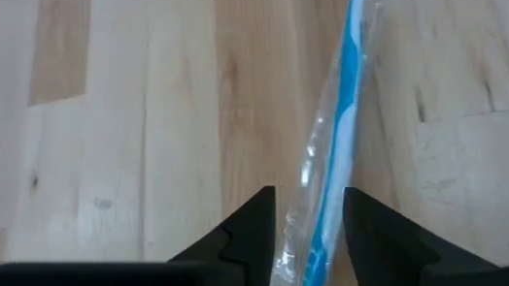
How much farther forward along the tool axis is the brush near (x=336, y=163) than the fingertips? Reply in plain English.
2.4 cm ahead.
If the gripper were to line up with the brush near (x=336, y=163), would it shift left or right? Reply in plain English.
Should be right.
